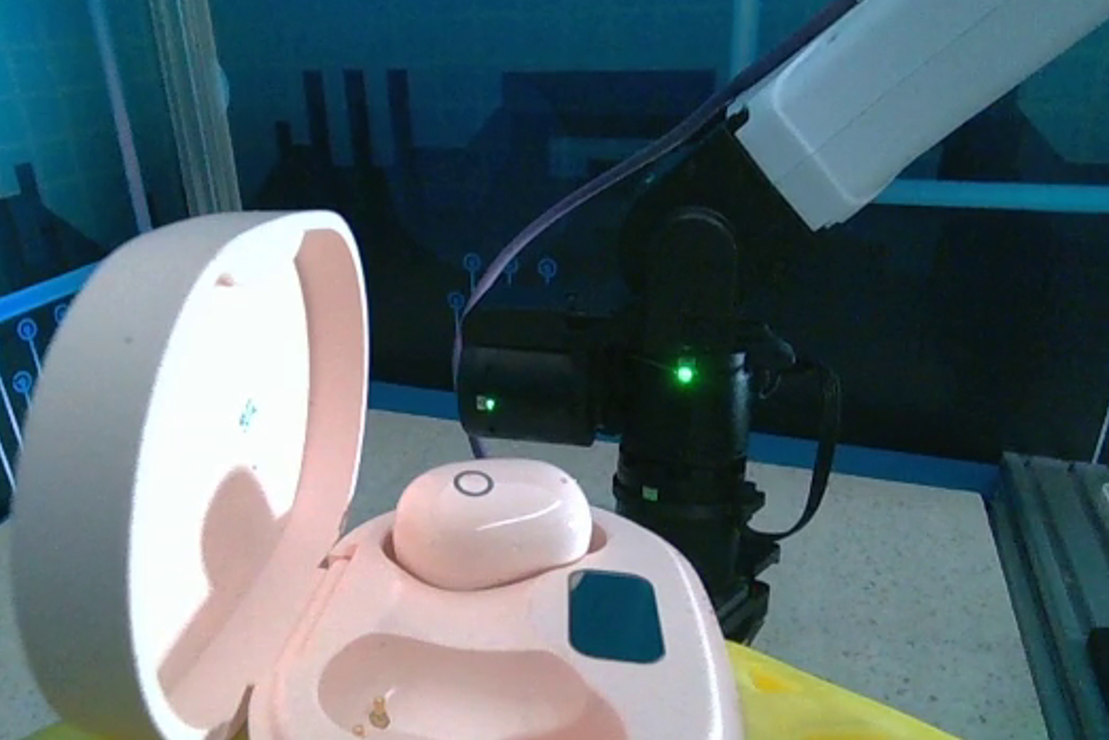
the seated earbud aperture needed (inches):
0.8
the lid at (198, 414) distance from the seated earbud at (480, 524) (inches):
1.1
